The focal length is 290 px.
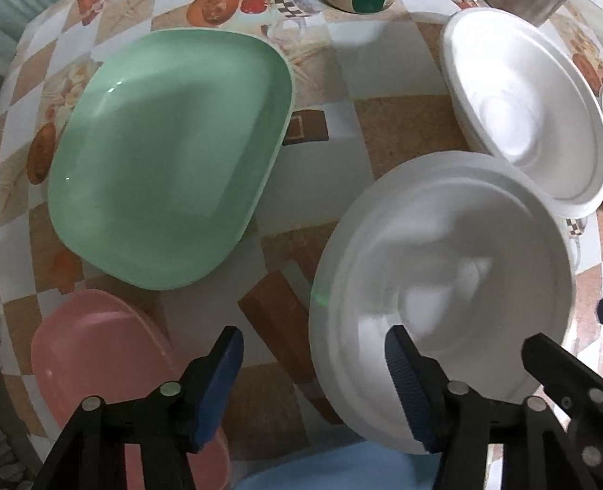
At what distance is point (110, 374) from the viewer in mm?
136

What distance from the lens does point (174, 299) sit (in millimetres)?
142

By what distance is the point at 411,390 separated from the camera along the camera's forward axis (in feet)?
0.256

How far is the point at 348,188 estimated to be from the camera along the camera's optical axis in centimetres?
14.1

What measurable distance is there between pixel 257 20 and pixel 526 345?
23.6 centimetres

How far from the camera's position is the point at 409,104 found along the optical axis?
5.54 inches

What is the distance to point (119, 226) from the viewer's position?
14.4cm

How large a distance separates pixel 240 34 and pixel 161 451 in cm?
17.3

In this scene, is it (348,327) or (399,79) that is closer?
(348,327)

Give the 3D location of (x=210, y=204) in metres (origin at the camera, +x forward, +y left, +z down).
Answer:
(0.142, 0.047, -0.021)

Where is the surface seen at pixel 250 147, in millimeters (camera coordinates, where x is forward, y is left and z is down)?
(142, 27, -50)

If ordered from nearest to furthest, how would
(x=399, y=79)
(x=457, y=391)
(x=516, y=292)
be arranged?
(x=457, y=391)
(x=516, y=292)
(x=399, y=79)

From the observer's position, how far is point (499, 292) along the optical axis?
12.9 cm

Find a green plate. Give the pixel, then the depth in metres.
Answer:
(169,154), 0.144 metres

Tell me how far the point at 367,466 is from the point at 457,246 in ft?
0.443

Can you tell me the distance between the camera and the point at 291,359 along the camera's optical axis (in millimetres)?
139

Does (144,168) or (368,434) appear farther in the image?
(144,168)

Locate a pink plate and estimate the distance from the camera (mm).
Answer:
(104, 356), 135 mm
